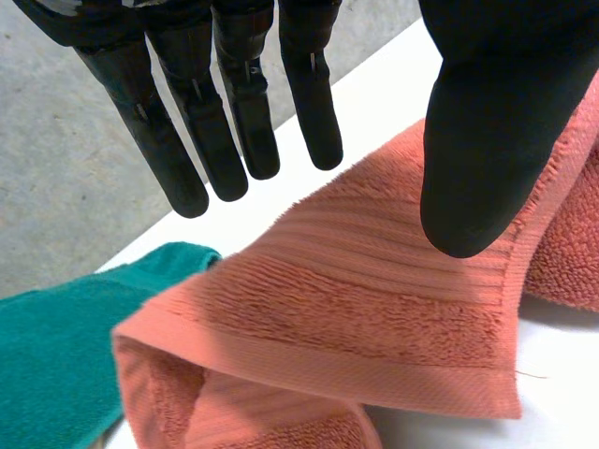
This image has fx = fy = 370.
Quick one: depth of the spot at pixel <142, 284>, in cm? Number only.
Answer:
34.1
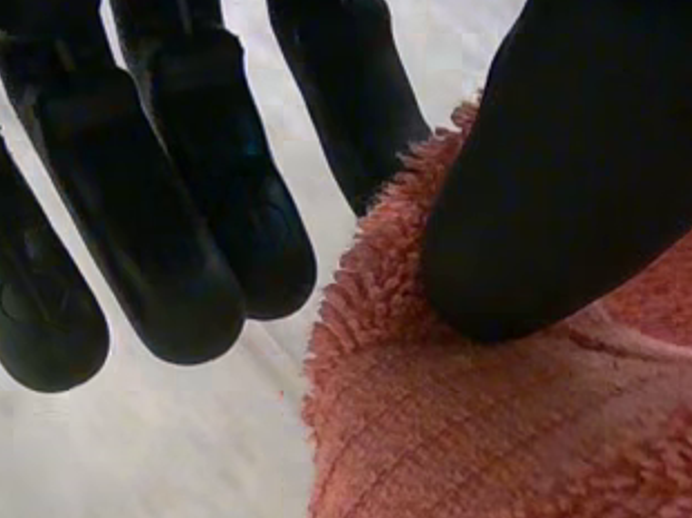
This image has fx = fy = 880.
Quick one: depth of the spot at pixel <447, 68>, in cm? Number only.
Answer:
82.8
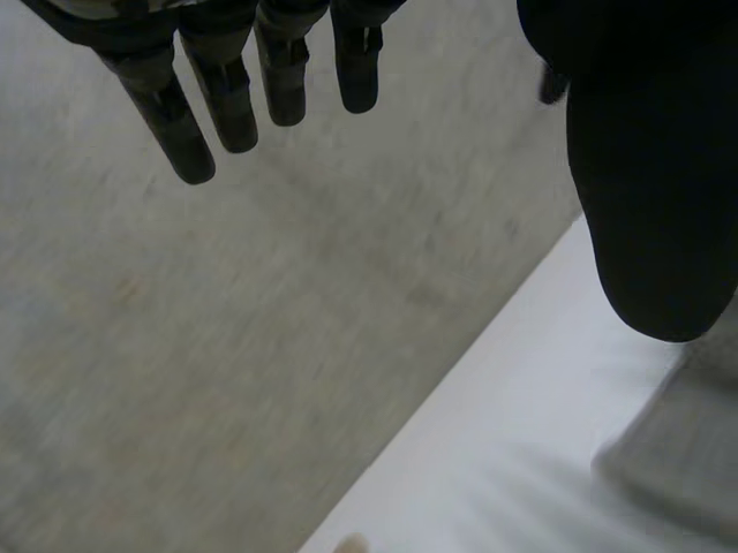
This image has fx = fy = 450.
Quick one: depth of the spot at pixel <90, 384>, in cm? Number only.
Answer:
58.8
